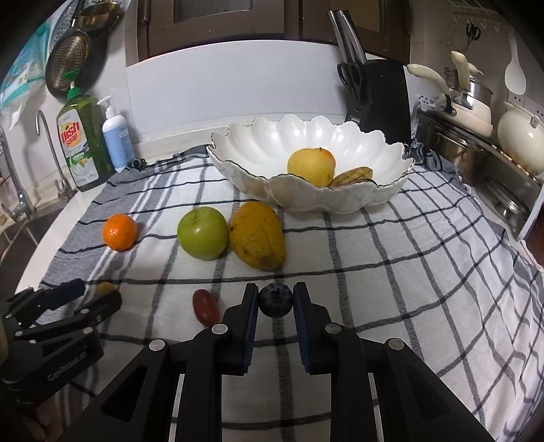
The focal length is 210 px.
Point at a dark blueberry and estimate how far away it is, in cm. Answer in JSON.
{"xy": [275, 300], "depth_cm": 11.1}
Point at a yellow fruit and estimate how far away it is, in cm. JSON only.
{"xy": [311, 166], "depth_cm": 22.7}
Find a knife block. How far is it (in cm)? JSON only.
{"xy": [377, 92], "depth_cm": 30.5}
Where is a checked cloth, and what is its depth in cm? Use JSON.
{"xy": [390, 271], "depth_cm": 17.9}
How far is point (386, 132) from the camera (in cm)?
36.9
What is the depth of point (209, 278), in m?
0.178
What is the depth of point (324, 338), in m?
0.070
